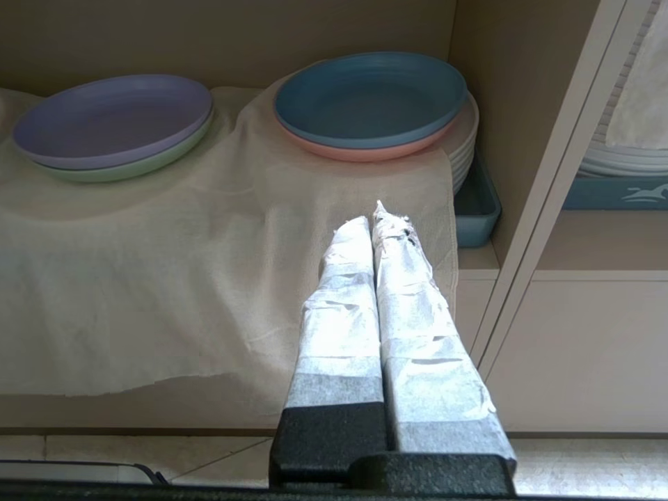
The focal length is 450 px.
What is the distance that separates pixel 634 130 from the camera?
0.402m

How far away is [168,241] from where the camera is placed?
390 millimetres

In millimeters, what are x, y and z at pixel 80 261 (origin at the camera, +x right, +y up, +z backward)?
(-226, -10, -399)

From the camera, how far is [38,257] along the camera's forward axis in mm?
395

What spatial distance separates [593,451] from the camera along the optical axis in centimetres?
68.7

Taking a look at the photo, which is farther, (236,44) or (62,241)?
(236,44)

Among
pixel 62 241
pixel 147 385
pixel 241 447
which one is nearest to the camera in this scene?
pixel 62 241

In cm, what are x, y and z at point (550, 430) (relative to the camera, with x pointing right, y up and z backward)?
(33.6, -27.8, -68.6)

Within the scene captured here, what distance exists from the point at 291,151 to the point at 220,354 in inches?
8.64

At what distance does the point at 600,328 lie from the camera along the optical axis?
1.642ft

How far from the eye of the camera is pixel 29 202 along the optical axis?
1.318 ft

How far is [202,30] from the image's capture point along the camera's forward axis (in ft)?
1.982

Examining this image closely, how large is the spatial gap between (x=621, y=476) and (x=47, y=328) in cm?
79.6

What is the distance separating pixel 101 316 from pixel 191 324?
0.092 metres

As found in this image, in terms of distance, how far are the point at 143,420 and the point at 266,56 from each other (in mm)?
565

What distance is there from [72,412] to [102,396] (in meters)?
0.094

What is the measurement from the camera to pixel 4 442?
28.42 inches

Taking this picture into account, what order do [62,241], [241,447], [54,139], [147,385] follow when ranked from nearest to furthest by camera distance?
[62,241] → [54,139] → [147,385] → [241,447]

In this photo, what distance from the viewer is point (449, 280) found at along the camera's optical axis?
430mm

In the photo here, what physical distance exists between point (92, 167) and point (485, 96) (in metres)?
0.391

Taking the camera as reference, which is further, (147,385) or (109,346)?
(147,385)

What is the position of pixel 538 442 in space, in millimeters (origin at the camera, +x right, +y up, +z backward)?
(322, -303, -698)

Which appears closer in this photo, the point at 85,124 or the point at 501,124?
the point at 501,124
